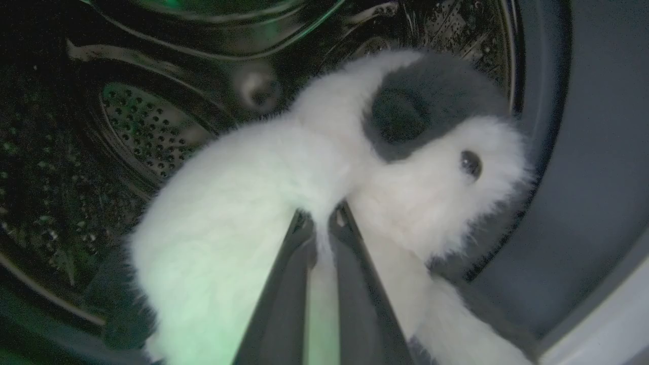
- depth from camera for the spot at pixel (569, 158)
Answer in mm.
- Looks like 112 millimetres.
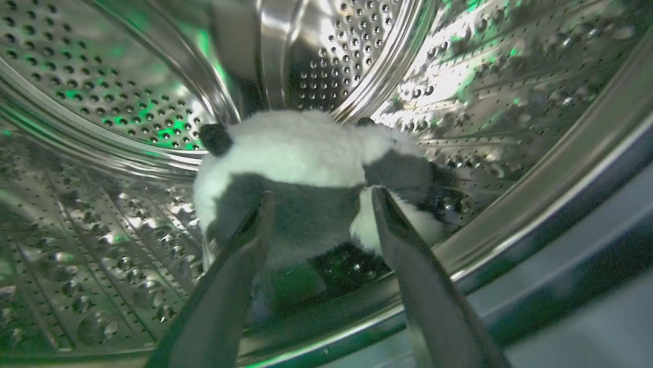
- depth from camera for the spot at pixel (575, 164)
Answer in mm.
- Looks like 103 millimetres.
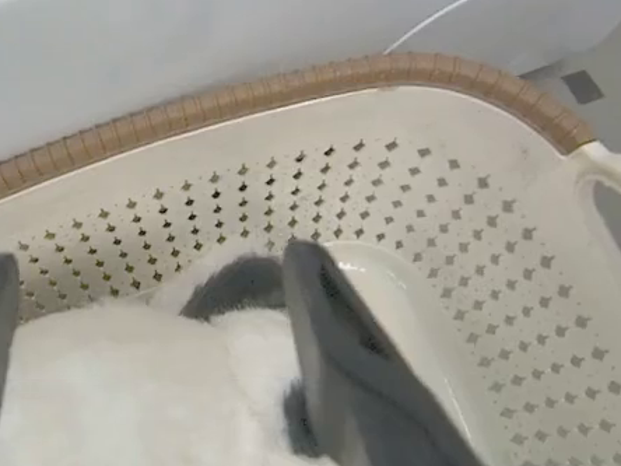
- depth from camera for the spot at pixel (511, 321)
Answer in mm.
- Looks like 325 millimetres.
